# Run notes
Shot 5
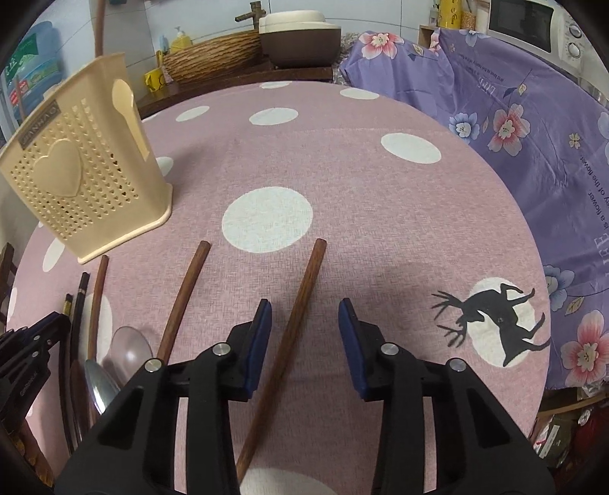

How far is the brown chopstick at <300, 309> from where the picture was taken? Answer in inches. About 5.1 in.
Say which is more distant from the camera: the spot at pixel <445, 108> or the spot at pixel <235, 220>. the spot at pixel <445, 108>
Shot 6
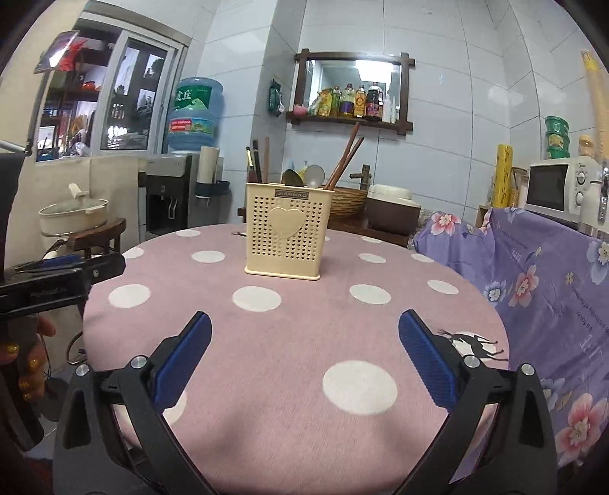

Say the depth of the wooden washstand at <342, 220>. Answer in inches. About 39.6 in from the camera.
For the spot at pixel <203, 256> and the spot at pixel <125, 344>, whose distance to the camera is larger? The spot at pixel <203, 256> is deeper.
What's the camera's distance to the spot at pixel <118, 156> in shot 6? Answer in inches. I'd say 31.6 in.
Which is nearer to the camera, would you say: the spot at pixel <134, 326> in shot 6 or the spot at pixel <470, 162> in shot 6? Going with the spot at pixel <134, 326> in shot 6.
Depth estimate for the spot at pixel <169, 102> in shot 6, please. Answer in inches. Approximately 38.9 in.
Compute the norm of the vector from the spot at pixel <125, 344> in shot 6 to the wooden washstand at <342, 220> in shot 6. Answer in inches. roughly 36.4 in
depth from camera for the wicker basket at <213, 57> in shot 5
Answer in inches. Looks like 19.4 in.
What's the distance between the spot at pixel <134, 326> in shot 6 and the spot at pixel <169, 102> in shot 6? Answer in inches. 52.5 in
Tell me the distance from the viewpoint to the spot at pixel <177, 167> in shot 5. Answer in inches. Looks like 9.3 in.
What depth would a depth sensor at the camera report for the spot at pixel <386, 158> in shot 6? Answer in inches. The depth is 49.1 in.
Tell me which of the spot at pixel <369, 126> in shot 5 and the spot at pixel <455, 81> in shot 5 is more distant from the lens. The spot at pixel <455, 81> in shot 5 is more distant.
